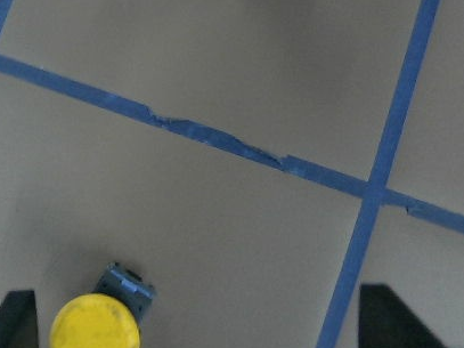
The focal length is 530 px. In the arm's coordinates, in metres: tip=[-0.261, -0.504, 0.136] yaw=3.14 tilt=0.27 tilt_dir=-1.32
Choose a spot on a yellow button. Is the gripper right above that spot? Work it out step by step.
Yellow button: pixel (97, 336)
Spot straight below the gripper: (195, 253)
Gap right in the picture: about -0.042 m
Gap up in the picture: about -0.025 m
Picture right, in the arm's axes = (cos(yaw), sin(yaw)) = (cos(3.14), sin(3.14)) = (-1.000, 0.002)
Picture up, in the arm's axes = (-sin(yaw), cos(yaw)) = (-0.002, -1.000)
Move = gap right * picture right + gap up * picture up = -0.042 * (-1.000, 0.002) + (-0.025) * (-0.002, -1.000) = (0.042, 0.025) m
Target = tip + move = (-0.261, -0.504) + (0.042, 0.025) = (-0.219, -0.479) m
Distance to move = sqrt(0.042^2 + 0.025^2) = 0.049 m
Lined up (within 0.02 m)? 0.049 >= 0.02, so no
